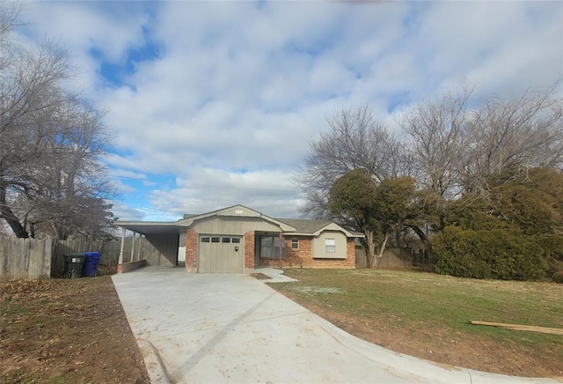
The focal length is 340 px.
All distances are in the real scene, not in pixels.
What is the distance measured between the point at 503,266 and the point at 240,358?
17.8m

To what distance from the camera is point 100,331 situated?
236 inches

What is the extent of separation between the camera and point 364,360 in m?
4.96

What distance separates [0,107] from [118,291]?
654cm

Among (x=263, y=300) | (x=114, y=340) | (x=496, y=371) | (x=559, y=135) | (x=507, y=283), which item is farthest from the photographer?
(x=559, y=135)

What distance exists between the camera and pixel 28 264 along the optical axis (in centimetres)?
1254

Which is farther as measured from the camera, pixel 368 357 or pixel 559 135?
pixel 559 135

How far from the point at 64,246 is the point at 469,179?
23.8 m

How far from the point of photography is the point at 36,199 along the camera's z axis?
45.1 ft

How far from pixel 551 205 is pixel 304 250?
13.8 meters

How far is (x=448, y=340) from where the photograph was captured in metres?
5.77

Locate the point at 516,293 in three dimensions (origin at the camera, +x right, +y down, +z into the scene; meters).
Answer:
(8.29, 3.58, 12.04)

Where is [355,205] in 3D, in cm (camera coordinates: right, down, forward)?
(539, 99, 2478)

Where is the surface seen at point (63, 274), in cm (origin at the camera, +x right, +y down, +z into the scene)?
(-912, 345, 1433)

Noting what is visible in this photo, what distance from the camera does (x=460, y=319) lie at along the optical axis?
24.0 ft

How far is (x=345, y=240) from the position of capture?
23312 mm

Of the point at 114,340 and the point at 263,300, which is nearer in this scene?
the point at 114,340

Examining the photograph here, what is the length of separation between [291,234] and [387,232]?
7932 mm

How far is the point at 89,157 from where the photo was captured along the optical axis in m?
17.8

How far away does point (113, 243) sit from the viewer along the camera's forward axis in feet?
70.2

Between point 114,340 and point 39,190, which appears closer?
point 114,340

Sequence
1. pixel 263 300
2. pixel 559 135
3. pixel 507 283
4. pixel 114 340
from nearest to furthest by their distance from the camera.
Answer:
pixel 114 340, pixel 263 300, pixel 507 283, pixel 559 135

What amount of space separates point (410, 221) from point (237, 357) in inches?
857
